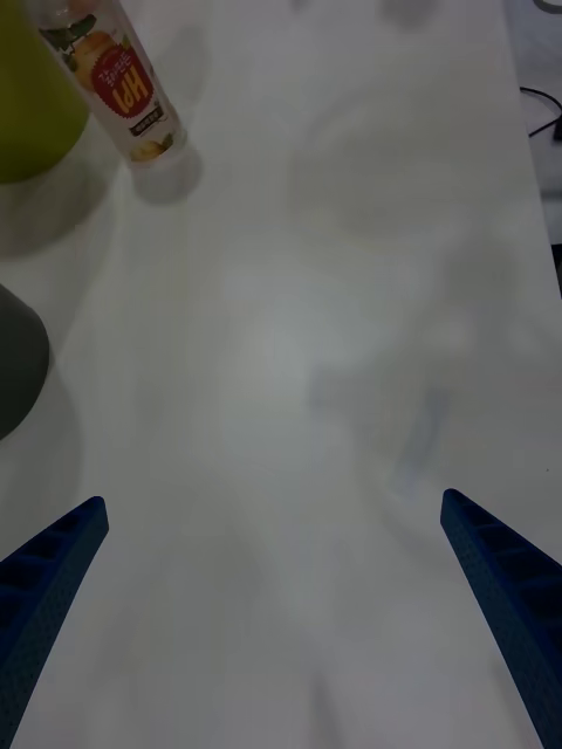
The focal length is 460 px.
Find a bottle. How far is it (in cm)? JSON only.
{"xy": [100, 50], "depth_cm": 32.9}
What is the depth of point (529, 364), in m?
0.325
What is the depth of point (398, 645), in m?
0.285
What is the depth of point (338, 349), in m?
0.356
